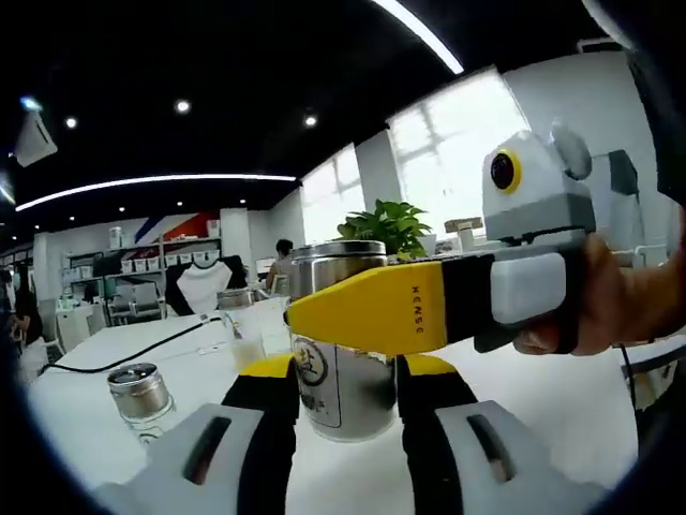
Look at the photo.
Question: The surface at (359, 149) — depth?
Answer: ~3.05 meters.

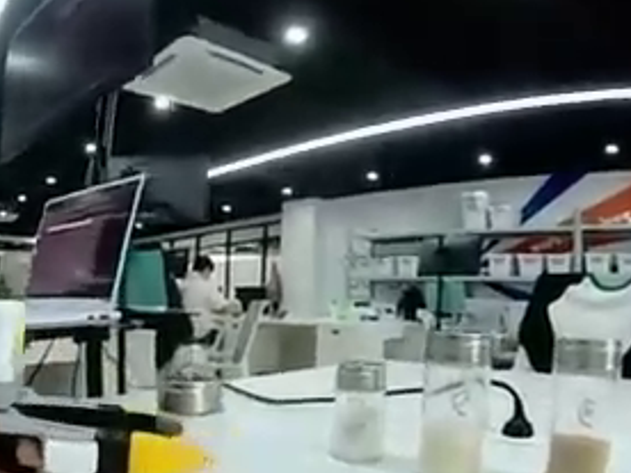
Question: The surface at (595, 33) — depth?
Answer: ~2.58 meters.

